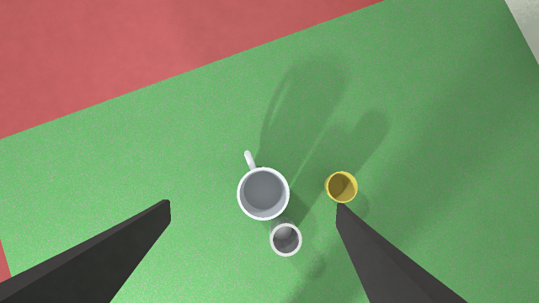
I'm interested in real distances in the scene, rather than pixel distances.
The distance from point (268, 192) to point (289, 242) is 8.9 centimetres.
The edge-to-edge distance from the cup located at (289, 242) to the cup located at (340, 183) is 7.1 centimetres.
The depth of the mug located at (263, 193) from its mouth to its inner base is 7.1 centimetres.
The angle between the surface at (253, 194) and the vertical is 90 deg.
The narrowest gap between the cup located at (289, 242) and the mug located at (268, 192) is 1.4 centimetres.
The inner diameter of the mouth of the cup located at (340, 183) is 4.6 centimetres.
